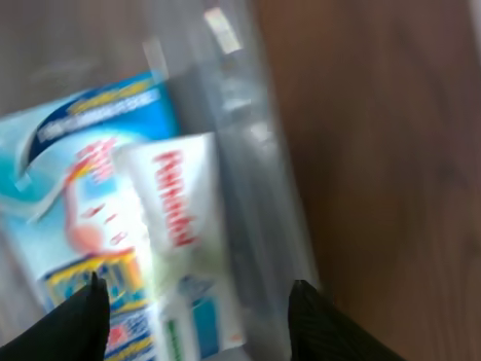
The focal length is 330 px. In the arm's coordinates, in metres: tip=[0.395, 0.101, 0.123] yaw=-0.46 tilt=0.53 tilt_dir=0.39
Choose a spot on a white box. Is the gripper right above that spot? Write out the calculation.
White box: pixel (180, 237)
Spot straight below the gripper: (139, 244)
Offset right in the picture ≈ 0.021 m
Offset up in the picture ≈ 0.004 m
Picture right, in the arm's axes = (cos(yaw), sin(yaw)) = (cos(-0.46), sin(-0.46)) = (0.896, -0.444)
Picture up, in the arm's axes = (-sin(yaw), cos(yaw)) = (0.444, 0.896)
Move = offset right × picture right + offset up × picture up = 0.021 × (0.896, -0.444) + 0.004 × (0.444, 0.896) = (0.021, -0.006) m
Target = tip + move = (0.395, 0.101) + (0.021, -0.006) = (0.416, 0.095) m
Length of the move = √(0.021² + (-0.006)²) = 0.022 m
Lined up (within 0.02 m)? 0.022 ≥ 0.02, so no
